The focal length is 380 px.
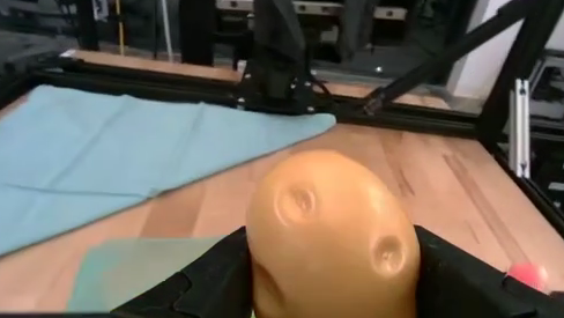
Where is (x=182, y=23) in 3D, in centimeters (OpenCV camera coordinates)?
(-22.5, -30.5, 87.3)

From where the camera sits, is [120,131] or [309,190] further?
[120,131]

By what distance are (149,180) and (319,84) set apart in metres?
0.345

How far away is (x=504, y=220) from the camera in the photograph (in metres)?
0.439

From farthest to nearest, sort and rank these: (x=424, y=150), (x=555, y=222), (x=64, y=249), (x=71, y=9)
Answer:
1. (x=71, y=9)
2. (x=424, y=150)
3. (x=555, y=222)
4. (x=64, y=249)

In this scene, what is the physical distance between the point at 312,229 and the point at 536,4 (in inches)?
23.51

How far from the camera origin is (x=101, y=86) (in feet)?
1.928

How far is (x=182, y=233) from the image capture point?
35.6cm

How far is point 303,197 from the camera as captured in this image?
3.08 inches

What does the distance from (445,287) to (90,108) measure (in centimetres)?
55.8

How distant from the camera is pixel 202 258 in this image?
8.1cm

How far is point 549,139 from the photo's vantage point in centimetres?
61.6

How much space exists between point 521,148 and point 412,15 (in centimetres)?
33.9

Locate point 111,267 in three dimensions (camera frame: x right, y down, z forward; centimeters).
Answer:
(-11.3, 7.2, 24.8)

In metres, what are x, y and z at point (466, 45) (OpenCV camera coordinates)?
(0.271, -0.166, 0.545)

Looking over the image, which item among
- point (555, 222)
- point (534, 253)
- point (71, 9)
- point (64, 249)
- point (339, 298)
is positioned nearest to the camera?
point (339, 298)

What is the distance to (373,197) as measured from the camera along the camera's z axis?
0.081 m

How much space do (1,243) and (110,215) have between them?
0.085m

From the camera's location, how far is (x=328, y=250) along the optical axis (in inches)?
2.97

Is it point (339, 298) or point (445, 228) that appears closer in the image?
point (339, 298)

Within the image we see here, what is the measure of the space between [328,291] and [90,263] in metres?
0.211

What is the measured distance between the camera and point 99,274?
24.3 cm

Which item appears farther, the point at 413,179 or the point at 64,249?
the point at 413,179
